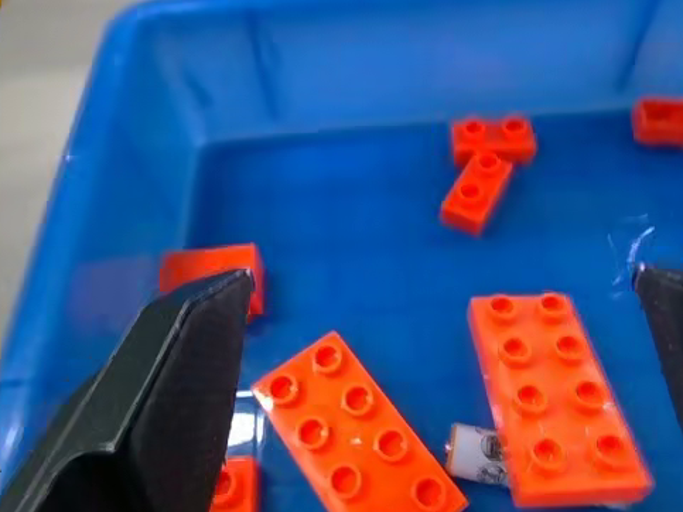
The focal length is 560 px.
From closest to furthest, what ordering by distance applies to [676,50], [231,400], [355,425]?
1. [231,400]
2. [355,425]
3. [676,50]

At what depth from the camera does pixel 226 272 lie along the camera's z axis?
0.10 meters

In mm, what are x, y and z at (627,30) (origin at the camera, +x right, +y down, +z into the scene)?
(111, -88, 210)

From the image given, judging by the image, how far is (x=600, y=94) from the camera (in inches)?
9.00

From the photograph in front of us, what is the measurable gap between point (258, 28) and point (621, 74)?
0.15 m

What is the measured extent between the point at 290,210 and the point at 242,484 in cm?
10.1

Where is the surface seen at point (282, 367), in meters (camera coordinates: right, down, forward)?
(-0.018, 0.033, 0.168)

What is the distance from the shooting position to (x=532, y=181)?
0.21 meters

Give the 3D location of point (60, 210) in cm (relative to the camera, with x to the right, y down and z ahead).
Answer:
(-7.7, -1.3, 15.4)

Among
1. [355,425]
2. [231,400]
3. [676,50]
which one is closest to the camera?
[231,400]

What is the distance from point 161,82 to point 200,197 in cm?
4.5

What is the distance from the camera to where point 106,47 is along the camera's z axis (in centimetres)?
19.4

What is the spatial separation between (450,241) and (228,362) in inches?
5.03

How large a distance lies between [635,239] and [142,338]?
7.12 inches

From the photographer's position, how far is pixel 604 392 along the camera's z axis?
152mm

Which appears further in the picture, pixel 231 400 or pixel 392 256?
pixel 392 256

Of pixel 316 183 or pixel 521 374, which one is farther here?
pixel 316 183

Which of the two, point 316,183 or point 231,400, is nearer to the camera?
point 231,400

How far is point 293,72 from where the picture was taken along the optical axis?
8.47 inches

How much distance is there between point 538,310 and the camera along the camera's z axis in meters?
0.17

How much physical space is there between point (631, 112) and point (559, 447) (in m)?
0.16

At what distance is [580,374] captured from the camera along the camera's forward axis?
0.16 metres

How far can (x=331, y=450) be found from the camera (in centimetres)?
15.2
